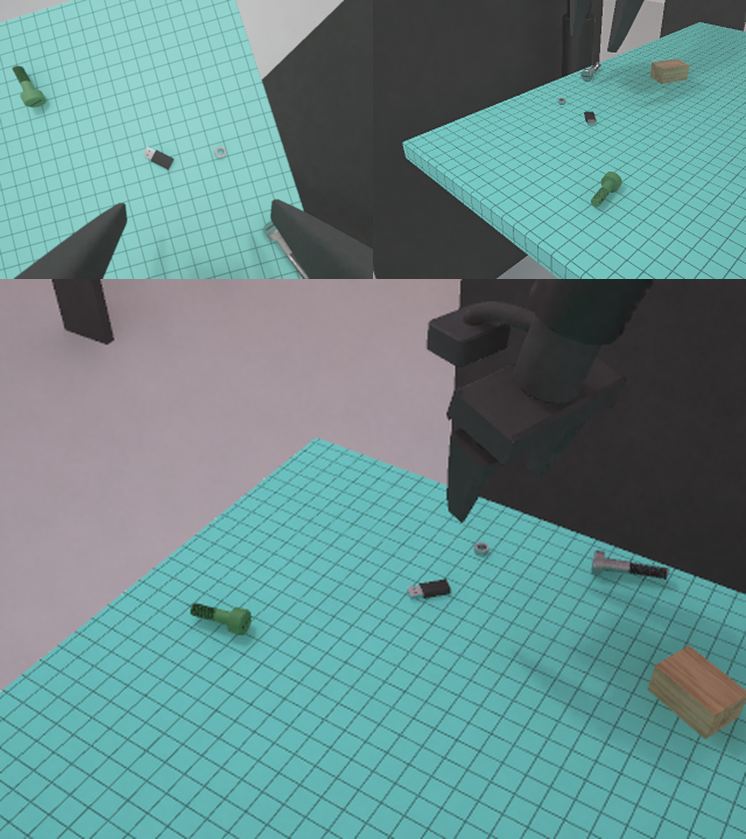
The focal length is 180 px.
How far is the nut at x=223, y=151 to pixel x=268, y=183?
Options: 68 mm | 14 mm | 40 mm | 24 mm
68 mm
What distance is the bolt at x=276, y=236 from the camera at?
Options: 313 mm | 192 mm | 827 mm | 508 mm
192 mm
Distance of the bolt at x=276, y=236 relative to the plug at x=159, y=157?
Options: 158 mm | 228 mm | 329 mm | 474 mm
158 mm
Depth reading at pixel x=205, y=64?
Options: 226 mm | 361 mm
226 mm
